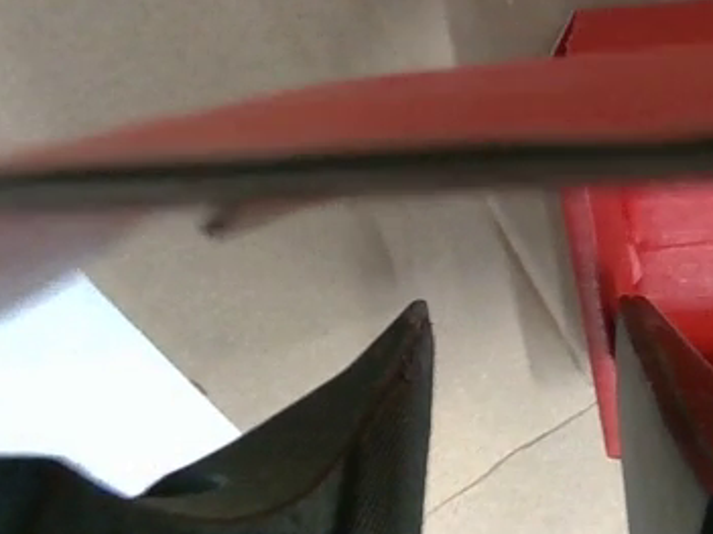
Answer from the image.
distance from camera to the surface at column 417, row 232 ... 15.5 cm
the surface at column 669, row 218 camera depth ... 14.4 cm
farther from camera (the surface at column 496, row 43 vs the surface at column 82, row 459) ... the surface at column 82, row 459
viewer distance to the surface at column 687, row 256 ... 15.0 cm
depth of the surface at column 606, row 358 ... 15.1 cm
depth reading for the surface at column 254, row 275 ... 15.5 cm
